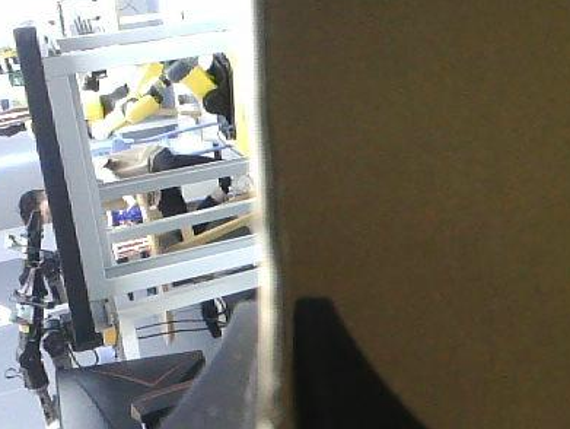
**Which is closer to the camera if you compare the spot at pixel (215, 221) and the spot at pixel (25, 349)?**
The spot at pixel (25, 349)

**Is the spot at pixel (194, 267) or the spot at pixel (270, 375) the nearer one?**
The spot at pixel (270, 375)

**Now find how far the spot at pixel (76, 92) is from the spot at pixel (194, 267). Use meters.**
About 0.55m

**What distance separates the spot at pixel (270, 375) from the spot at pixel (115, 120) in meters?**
About 3.77m

